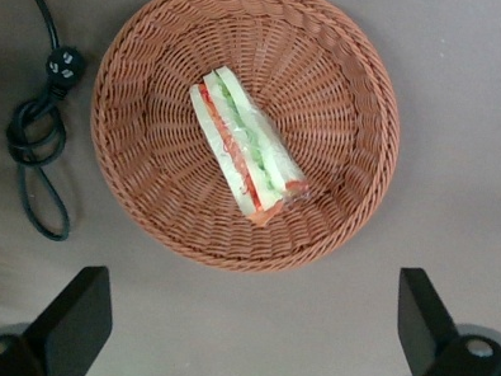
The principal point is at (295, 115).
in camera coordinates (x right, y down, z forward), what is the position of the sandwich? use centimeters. [-4.2, 2.3, 42.8]
